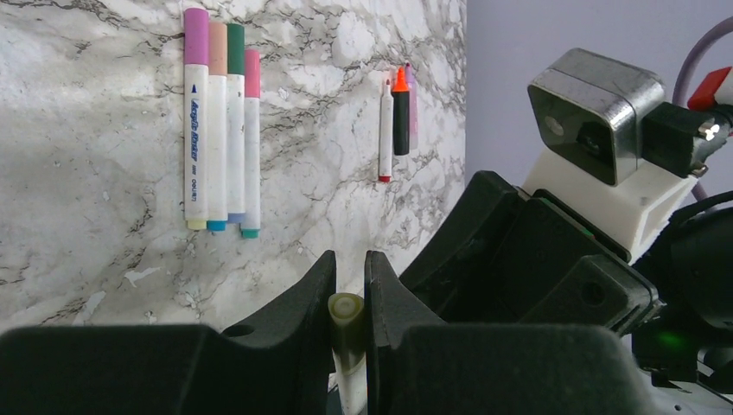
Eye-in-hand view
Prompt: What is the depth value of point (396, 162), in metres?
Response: 0.46

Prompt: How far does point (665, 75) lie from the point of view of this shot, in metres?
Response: 0.57

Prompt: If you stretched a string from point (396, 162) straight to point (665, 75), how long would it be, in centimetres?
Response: 46

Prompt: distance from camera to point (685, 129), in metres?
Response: 0.12

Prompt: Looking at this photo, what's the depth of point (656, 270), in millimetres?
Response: 189

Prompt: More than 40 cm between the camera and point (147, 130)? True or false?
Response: false

